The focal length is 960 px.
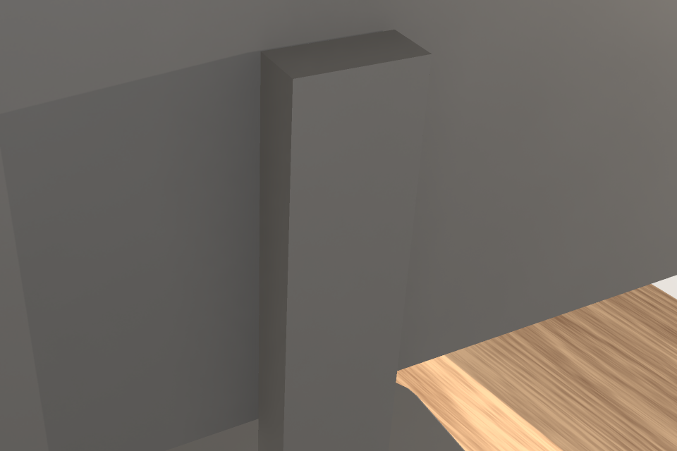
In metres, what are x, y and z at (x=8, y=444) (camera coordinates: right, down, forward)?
(-0.127, 0.084, 0.370)

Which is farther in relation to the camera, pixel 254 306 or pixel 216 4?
pixel 254 306

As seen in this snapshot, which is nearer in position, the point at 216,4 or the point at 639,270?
the point at 216,4

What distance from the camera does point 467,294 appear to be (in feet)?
1.513

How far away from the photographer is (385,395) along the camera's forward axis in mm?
426

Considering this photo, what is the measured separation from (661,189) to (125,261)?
0.284 meters

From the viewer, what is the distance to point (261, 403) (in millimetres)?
421

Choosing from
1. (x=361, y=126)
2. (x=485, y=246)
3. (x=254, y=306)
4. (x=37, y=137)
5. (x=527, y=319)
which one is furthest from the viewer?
(x=527, y=319)

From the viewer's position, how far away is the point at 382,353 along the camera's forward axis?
1.345 feet

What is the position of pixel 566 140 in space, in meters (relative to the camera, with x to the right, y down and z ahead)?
(0.104, -0.039, 0.440)

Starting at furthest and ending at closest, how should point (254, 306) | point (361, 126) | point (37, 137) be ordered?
1. point (254, 306)
2. point (361, 126)
3. point (37, 137)

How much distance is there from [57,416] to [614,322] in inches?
16.73

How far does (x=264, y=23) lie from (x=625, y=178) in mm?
226

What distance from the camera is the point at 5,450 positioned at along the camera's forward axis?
37.1 centimetres

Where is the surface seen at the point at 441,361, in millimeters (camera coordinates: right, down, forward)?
(67, 89, 629)

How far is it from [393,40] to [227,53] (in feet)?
0.203

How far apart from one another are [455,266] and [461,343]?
5.1 centimetres

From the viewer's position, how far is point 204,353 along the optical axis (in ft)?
1.299

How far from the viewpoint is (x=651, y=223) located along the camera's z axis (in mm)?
506

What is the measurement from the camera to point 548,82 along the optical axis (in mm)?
415

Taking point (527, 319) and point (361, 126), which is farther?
point (527, 319)

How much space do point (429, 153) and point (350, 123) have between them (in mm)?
72

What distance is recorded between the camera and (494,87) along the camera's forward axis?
401mm
